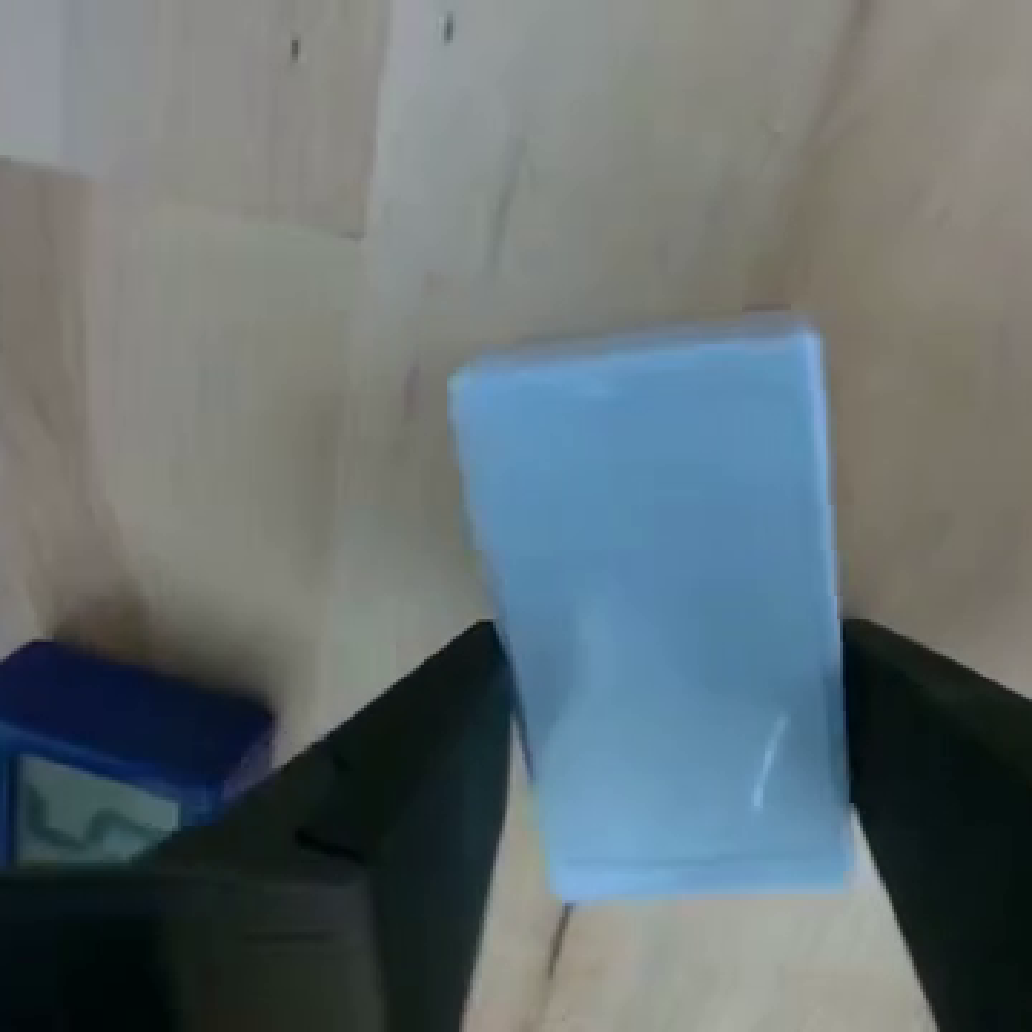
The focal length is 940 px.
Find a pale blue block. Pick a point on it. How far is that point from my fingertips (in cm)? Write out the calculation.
Where the fingertips would meet: at (694, 666), depth ≈ 10.9 cm
Pale blue block: at (663, 637), depth ≈ 9.4 cm
Forward = object depth - fingertip depth = 9.4 - 10.9 = -1.5 cm
Right of the fingertips ≈ -0.4 cm
Down from the fingertips ≈ -0.5 cm
Distance = sqrt(forward^2 + right^2 + down^2) = sqrt((-1.5)^2 + (-0.4)^2 + (-0.5)^2) = 1.6 cm
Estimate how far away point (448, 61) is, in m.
0.092
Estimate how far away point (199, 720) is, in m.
0.117
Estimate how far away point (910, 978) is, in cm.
12.4
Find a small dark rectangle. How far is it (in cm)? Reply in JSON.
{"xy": [101, 752], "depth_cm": 11.0}
